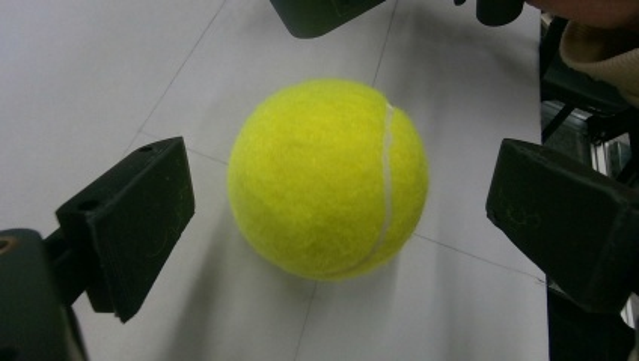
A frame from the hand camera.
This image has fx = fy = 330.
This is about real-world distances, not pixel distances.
straight-line distance the spot at 287,322 to the spot at 23,304 = 3.6 in.
camera-nearest of the spot at 629,238 and the spot at 71,66 = The spot at 629,238.
the spot at 422,274 depth estimate = 5.7 in.
farther one between the spot at 23,304 and the spot at 498,282 = The spot at 498,282.
dist the spot at 498,282 to the spot at 629,238 = 3.9 in.
the spot at 422,274–the spot at 71,66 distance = 7.2 in.
